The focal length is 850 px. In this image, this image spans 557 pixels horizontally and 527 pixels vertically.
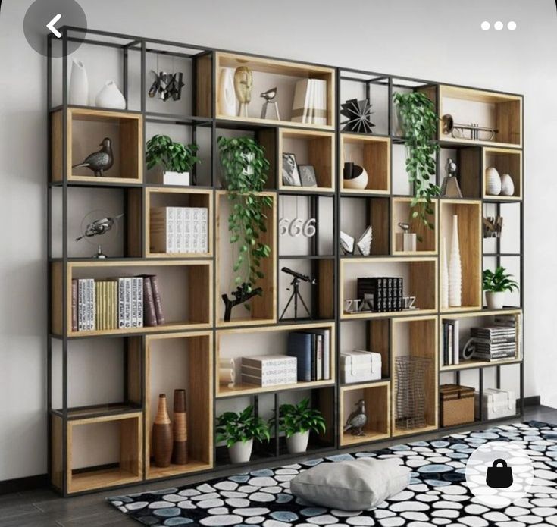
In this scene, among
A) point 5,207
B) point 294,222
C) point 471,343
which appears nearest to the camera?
point 5,207

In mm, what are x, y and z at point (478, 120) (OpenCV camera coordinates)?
(1485, -1063, 6312)

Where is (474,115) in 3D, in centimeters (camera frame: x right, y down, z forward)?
(145, -109, 629)

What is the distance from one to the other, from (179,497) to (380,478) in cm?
100

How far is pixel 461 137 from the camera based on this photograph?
607cm

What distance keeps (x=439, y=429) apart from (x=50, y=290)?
2.80 metres

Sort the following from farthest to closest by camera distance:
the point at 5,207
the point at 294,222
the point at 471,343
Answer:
the point at 471,343 → the point at 294,222 → the point at 5,207

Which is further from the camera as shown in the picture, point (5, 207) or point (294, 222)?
point (294, 222)

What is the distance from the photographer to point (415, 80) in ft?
18.7

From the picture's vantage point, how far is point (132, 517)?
3.95 metres

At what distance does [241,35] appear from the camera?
515cm

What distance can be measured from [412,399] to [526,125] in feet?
7.74

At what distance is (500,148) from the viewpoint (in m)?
6.12

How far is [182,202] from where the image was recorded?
4941 millimetres

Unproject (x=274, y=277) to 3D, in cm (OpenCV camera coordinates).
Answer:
(-2, 8, 502)

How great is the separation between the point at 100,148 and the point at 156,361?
1234 mm

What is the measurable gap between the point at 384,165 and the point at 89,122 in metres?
1.96

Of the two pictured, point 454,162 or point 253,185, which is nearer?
point 253,185

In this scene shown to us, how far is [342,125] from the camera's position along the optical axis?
18.1 ft

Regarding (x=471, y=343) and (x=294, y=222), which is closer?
(x=294, y=222)

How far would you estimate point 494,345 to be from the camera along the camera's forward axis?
240 inches

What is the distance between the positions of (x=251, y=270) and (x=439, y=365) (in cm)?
161

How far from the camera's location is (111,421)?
4703 millimetres
